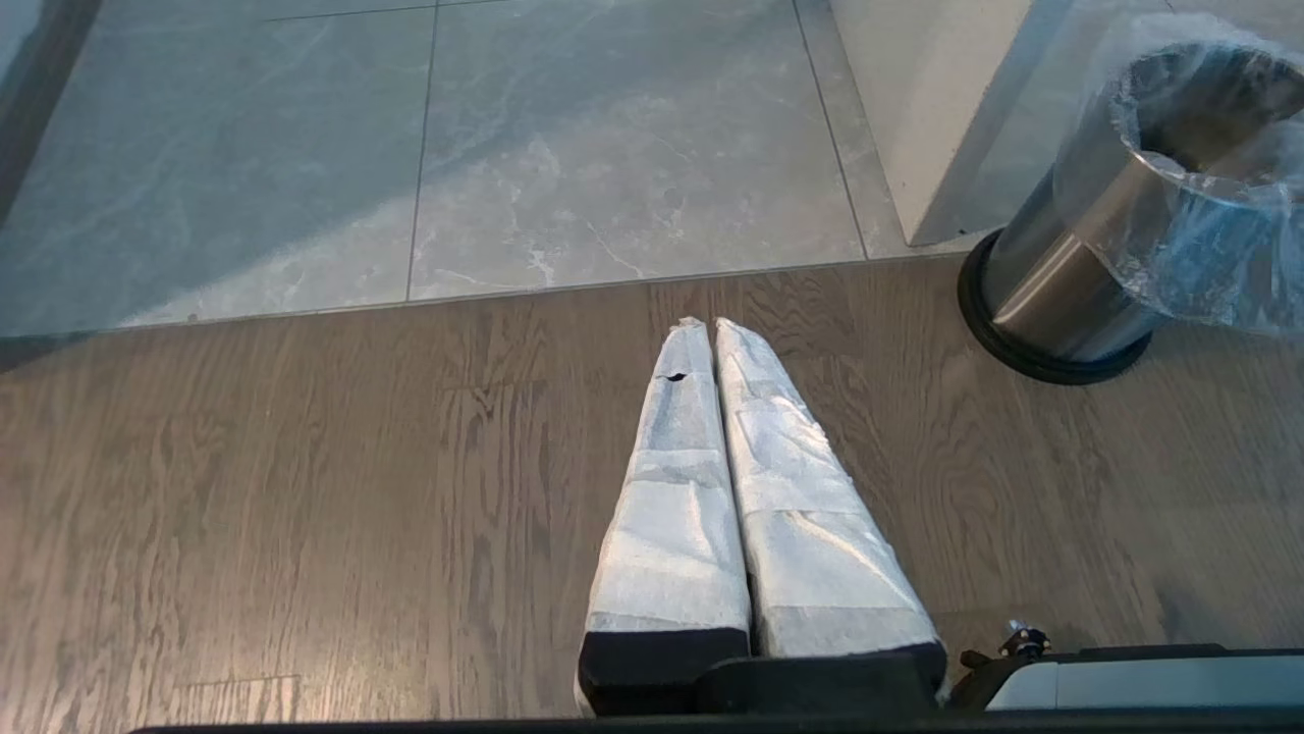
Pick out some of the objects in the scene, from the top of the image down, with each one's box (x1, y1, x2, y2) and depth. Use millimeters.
1. clear plastic bag: [1051, 14, 1304, 334], 538 mm
2. metal trash can: [959, 44, 1304, 384], 710 mm

